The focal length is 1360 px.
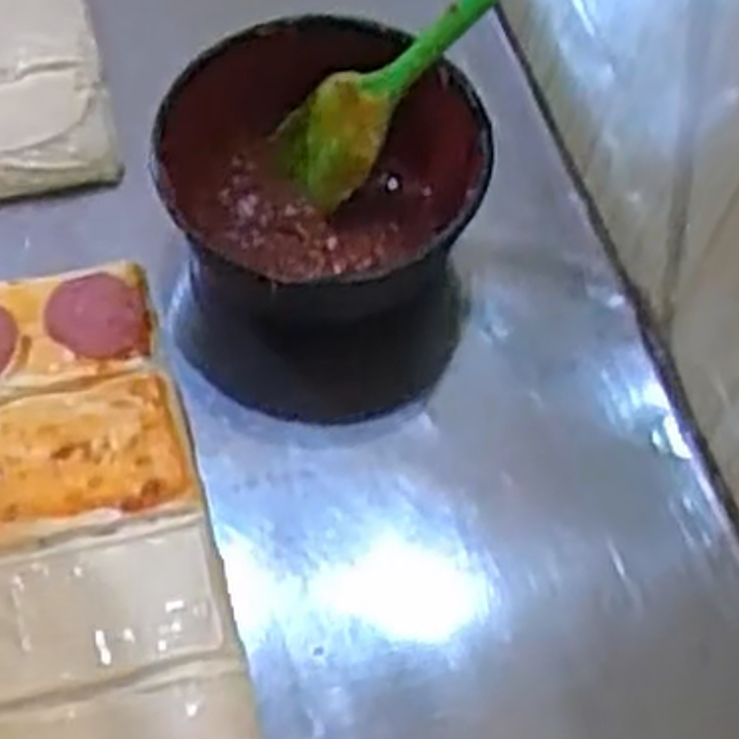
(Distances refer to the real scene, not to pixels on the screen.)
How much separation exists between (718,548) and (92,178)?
0.331 meters

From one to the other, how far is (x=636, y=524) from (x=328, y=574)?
0.134 metres

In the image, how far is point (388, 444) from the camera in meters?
0.595

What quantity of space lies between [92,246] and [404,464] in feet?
0.619

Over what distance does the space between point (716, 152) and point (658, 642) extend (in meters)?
0.203

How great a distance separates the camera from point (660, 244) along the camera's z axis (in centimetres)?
63.4

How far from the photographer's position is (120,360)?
0.576m

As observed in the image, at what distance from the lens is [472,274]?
2.044 ft

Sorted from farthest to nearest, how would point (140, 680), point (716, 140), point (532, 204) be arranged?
point (532, 204), point (716, 140), point (140, 680)

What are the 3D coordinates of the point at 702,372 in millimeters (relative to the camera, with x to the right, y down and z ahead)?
(142, 1, 597)

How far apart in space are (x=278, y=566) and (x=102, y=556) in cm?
7.5

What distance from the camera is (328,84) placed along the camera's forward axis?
2.035 ft

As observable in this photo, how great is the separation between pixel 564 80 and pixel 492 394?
183mm

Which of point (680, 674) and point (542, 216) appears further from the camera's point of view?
point (542, 216)

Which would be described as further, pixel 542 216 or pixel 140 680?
pixel 542 216

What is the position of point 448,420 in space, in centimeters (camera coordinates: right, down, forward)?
(3.4, 2.2, 60.4)

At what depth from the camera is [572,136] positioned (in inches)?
27.13

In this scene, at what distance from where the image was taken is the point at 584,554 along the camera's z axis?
582 mm

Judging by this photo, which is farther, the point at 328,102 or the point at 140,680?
the point at 328,102

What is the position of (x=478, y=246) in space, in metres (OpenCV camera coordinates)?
(0.049, -0.056, 0.625)

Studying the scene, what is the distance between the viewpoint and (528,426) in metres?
0.607

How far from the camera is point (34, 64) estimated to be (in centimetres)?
65.8

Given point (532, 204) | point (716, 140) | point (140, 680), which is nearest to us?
point (140, 680)
